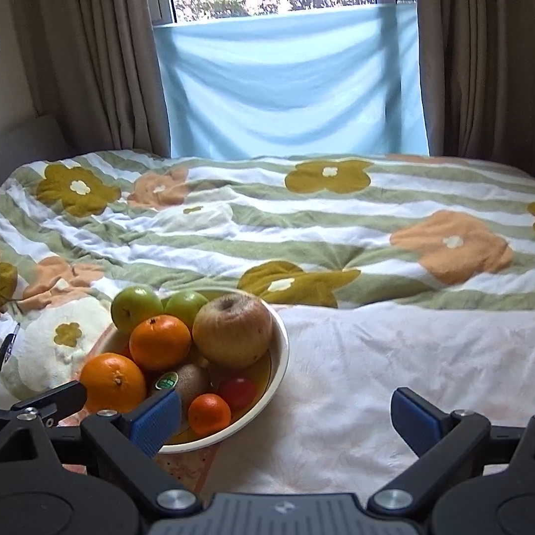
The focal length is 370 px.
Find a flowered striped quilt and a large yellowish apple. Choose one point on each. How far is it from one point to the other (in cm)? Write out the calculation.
Flowered striped quilt: pixel (328, 233), depth ≈ 85.9 cm
Large yellowish apple: pixel (232, 330), depth ≈ 30.8 cm
Offset across the image ≈ 24.2 cm
Depth offset = 85.9 - 30.8 = 55.1 cm
Total distance = √(offset across the image² + depth offset²) = √(24.2² + 55.1²) = 60.2 cm
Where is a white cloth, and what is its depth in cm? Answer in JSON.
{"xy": [452, 357], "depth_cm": 32.7}
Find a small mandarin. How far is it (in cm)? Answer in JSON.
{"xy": [209, 414], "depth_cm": 27.6}
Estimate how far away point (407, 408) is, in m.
0.120
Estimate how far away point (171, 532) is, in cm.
4.8
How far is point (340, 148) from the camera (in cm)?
146.0
